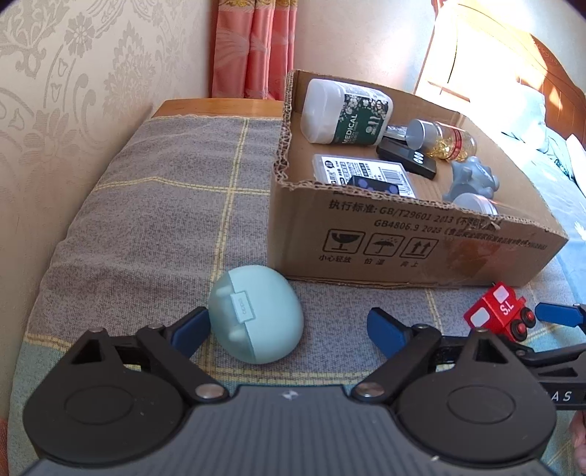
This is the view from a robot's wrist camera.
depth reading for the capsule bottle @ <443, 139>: 267 mm.
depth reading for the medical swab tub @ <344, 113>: 235 mm.
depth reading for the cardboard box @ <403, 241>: 144 mm.
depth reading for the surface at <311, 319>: 162 mm.
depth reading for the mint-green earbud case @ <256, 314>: 129 mm.
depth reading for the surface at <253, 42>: 605 mm.
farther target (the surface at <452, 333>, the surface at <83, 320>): The surface at <452, 333>.
